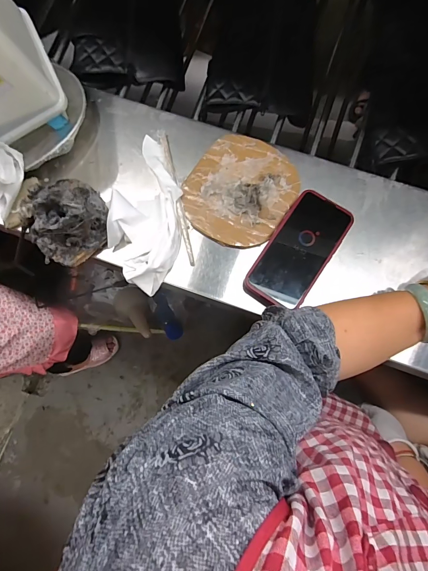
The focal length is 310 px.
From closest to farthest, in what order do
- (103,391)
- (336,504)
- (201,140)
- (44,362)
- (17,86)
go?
(336,504), (17,86), (201,140), (44,362), (103,391)

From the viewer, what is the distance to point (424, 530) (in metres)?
0.212

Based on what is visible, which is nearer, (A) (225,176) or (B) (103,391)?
(A) (225,176)

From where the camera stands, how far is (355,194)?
17.34 inches

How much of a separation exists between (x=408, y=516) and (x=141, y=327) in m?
0.602

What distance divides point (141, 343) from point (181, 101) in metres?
0.778

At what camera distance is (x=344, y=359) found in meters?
0.349

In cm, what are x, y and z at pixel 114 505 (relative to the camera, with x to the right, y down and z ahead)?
(-5.2, 11.5, 15.3)

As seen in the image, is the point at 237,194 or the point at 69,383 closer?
the point at 237,194

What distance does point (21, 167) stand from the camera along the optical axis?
399 millimetres

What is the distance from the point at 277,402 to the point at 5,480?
1272 mm

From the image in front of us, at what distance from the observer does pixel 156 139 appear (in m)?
0.451

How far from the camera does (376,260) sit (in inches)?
16.58

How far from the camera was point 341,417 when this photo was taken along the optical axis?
1.494 feet

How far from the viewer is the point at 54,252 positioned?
0.405 meters

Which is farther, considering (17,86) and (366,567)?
(17,86)

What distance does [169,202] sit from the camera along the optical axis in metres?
0.413

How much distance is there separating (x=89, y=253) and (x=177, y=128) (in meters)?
0.223

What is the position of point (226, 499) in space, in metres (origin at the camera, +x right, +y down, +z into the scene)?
(0.006, 0.104, 0.143)

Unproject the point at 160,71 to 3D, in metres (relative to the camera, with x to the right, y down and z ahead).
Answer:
(-0.082, -0.322, 0.479)

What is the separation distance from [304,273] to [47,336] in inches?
23.77

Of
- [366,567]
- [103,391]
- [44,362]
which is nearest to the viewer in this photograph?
[366,567]

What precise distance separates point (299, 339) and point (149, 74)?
0.450 metres
